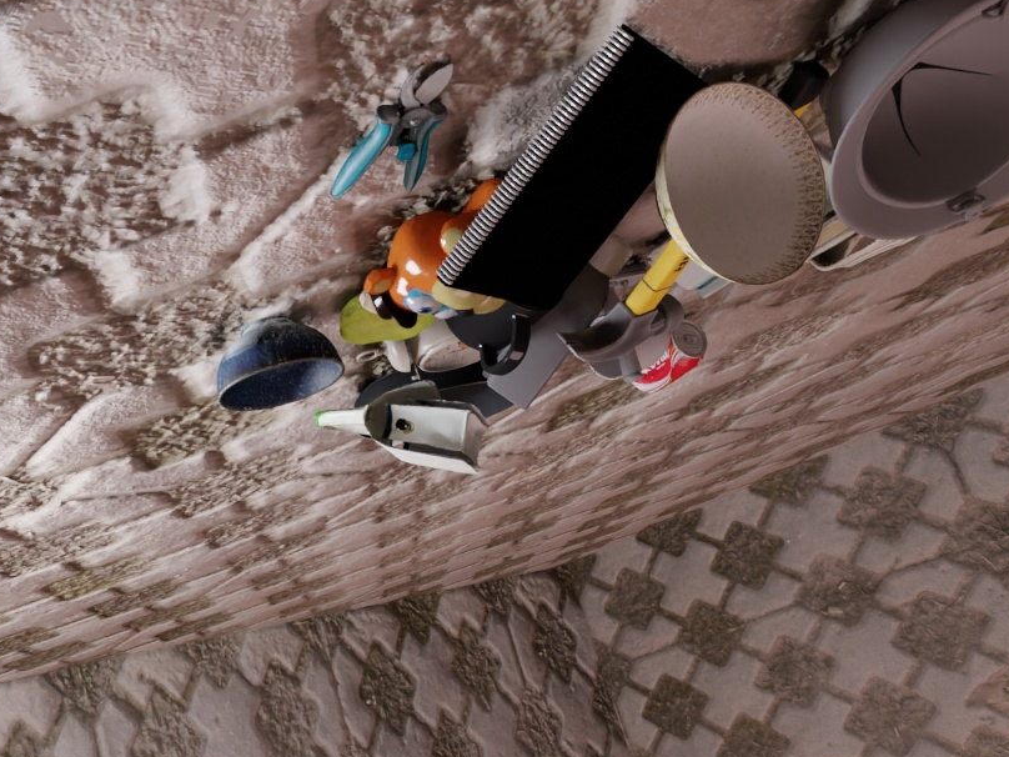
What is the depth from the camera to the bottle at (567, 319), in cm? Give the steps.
Opposite edges: (632, 251), (499, 393)
Physical size across the line of sight: about 18.2 cm
Size in the image = sqrt((632 - 499)^2 + (393 - 251)^2) = 195 px
Focal length: about 1150 px
Depth = focal length * physical size / size in the image = 1150 * 18.2 / 195 = 107.3 cm
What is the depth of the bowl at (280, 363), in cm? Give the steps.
Opposite edges: (217, 367), (344, 367)
Physical size across the line of sight: about 11.2 cm
Size in the image = 344 - 217 = 127 px
Depth = focal length * physical size / size in the image = 1150 * 11.2 / 127 = 101.4 cm
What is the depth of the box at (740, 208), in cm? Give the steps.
Opposite edges: (657, 204), (826, 204)
Physical size across the line of sight: about 16.2 cm
Size in the image = 826 - 657 = 169 px
Depth = focal length * physical size / size in the image = 1150 * 16.2 / 169 = 110.2 cm
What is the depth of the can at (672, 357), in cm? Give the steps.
Opposite edges: (632, 381), (706, 337)
Physical size across the line of sight: about 10.7 cm
Size in the image = sqrt((706 - 632)^2 + (381 - 337)^2) = 86 px
Depth = focal length * physical size / size in the image = 1150 * 10.7 / 86 = 143.1 cm
